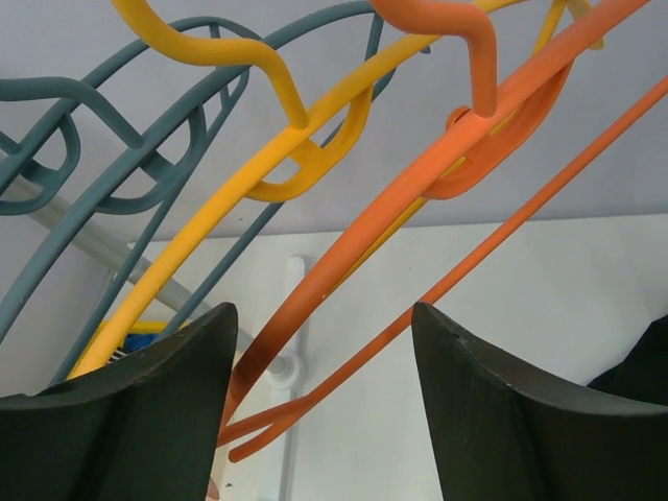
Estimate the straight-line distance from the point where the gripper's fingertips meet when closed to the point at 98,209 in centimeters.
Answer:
9.8

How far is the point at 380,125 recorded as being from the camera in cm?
50.1

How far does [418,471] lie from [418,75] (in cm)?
46.1

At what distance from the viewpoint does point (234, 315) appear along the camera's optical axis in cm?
14.2

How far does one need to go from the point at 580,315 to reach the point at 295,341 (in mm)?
391

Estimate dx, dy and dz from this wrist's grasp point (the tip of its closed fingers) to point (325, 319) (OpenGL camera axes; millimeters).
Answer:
(-10, -81, -483)

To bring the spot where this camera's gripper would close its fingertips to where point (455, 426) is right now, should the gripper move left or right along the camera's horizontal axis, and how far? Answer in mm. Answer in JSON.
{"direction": "right", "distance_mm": 33}

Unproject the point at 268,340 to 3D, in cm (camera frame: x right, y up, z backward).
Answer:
(-2.0, -2.7, -12.7)

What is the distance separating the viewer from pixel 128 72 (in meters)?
0.472

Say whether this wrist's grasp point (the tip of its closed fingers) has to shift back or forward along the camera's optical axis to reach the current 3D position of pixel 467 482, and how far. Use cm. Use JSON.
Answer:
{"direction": "back", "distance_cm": 5.9}

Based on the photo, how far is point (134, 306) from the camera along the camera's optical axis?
137 millimetres

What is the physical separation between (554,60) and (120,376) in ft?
0.462

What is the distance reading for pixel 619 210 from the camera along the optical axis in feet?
1.910

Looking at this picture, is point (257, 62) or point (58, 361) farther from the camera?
point (58, 361)

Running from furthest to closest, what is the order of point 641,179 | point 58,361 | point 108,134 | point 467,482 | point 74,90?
point 58,361, point 108,134, point 641,179, point 74,90, point 467,482

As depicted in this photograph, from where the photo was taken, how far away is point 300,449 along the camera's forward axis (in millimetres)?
549

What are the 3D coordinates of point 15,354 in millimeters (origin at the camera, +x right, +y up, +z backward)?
(-540, -170, -685)

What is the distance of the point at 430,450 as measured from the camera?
19.87 inches

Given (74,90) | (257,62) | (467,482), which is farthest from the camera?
(74,90)

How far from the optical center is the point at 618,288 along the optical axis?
1.754 ft

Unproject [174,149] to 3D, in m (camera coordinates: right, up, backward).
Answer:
(-0.228, 0.149, -0.583)

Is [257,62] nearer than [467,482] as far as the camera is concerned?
No

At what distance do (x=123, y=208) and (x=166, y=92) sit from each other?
0.389 m

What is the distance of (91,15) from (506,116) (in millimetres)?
466

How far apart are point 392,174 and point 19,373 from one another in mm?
704

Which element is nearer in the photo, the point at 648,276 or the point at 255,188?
the point at 255,188

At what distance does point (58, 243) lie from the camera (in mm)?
156
